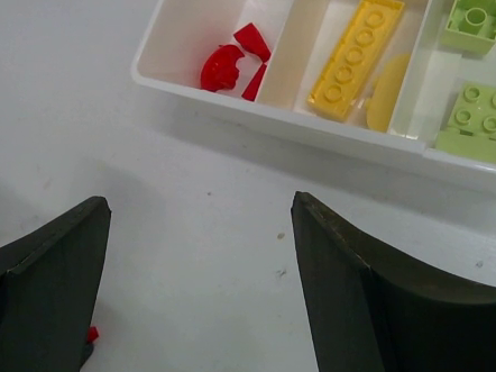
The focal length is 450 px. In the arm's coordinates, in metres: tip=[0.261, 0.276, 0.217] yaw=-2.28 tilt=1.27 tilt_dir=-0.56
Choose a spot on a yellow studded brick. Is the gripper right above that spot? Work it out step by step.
Yellow studded brick: pixel (358, 55)
Going straight down, the gripper lands at: (327, 261)
Offset right in the image ~ 0.041 m
Offset up in the image ~ 0.144 m
Image right, in the arm's axes = (cos(yaw), sin(yaw)) = (cos(-2.28), sin(-2.28)) = (-0.651, -0.759)
Image up, in the arm's axes = (-sin(yaw), cos(yaw)) = (0.759, -0.651)
Move = offset right * image right + offset up * image up = 0.041 * (-0.651, -0.759) + 0.144 * (0.759, -0.651) = (0.083, -0.125) m
Goal = tip + move = (0.261, 0.276) + (0.083, -0.125) = (0.344, 0.151) m
Length of the move = sqrt(0.083**2 + (-0.125)**2) = 0.150 m
Lined up (within 0.02 m)? 0.150 >= 0.02, so no
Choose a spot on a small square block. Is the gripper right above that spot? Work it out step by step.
Small square block: pixel (475, 20)
Going straight down, the gripper lands at: (327, 261)
Offset right in the image ~ 0.119 m
Offset up in the image ~ 0.148 m
Image right, in the arm's axes = (cos(yaw), sin(yaw)) = (cos(-2.28), sin(-2.28)) = (-0.651, -0.759)
Image up, in the arm's axes = (-sin(yaw), cos(yaw)) = (0.759, -0.651)
Move = offset right * image right + offset up * image up = 0.119 * (-0.651, -0.759) + 0.148 * (0.759, -0.651) = (0.035, -0.187) m
Goal = tip + move = (0.261, 0.276) + (0.035, -0.187) = (0.296, 0.089) m
Length of the move = sqrt(0.035**2 + (-0.187)**2) = 0.190 m
Lined up (within 0.02 m)? 0.190 >= 0.02, so no
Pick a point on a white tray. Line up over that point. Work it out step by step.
White tray: pixel (325, 135)
Going straight down, the gripper lands at: (327, 261)
Offset right in the image ~ 0.024 m
Offset up in the image ~ 0.060 m
Image right, in the arm's axes = (cos(yaw), sin(yaw)) = (cos(-2.28), sin(-2.28)) = (-0.651, -0.759)
Image up, in the arm's axes = (-sin(yaw), cos(yaw)) = (0.759, -0.651)
Move = offset right * image right + offset up * image up = 0.024 * (-0.651, -0.759) + 0.060 * (0.759, -0.651) = (0.030, -0.057) m
Goal = tip + move = (0.261, 0.276) + (0.030, -0.057) = (0.291, 0.219) m
Length of the move = sqrt(0.030**2 + (-0.057)**2) = 0.064 m
Lined up to begin with (within 0.02 m)? 0.064 >= 0.02, so no
